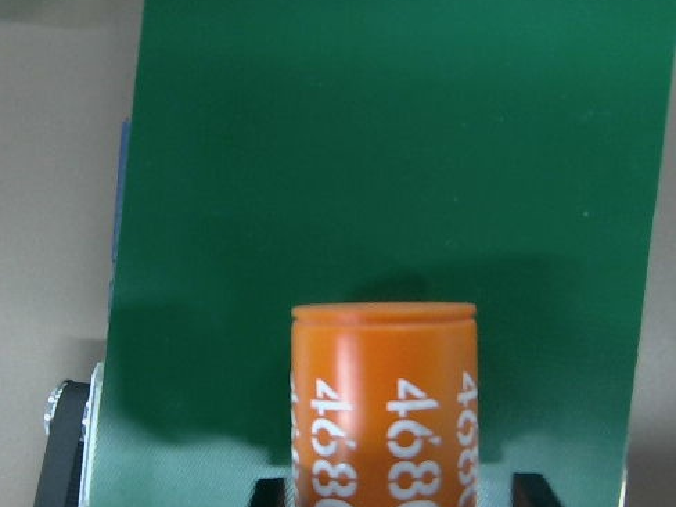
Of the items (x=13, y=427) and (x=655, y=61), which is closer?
(x=655, y=61)

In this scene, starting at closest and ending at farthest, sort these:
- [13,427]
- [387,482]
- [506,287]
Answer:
[387,482]
[506,287]
[13,427]

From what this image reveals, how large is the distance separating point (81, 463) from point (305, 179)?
119 millimetres

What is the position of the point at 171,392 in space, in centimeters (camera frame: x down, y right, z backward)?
(3.9, -4.6, -17.7)

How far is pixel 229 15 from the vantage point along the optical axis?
18.1 centimetres

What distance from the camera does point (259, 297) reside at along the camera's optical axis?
178mm

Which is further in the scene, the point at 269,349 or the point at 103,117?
the point at 103,117

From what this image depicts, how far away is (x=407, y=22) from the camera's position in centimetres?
17.9

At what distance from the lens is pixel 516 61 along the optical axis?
6.99 inches

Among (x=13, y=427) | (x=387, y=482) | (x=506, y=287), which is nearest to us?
(x=387, y=482)

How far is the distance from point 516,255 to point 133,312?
10.7 cm

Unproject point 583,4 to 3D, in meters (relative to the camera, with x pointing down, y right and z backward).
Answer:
(-0.068, 0.067, -0.177)

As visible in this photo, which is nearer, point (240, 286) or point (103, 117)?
point (240, 286)

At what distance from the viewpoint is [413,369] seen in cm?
13.7

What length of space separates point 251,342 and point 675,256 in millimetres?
174

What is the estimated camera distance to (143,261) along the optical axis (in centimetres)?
17.9

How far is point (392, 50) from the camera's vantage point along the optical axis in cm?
17.9

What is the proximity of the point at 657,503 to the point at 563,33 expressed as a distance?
0.186 meters

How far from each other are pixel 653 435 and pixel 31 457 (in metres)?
0.245

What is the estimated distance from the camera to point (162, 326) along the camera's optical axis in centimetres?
17.8

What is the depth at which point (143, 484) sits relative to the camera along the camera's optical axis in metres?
0.177

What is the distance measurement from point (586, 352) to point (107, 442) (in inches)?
5.30

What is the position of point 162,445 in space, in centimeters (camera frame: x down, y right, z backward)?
(5.3, -4.9, -17.7)
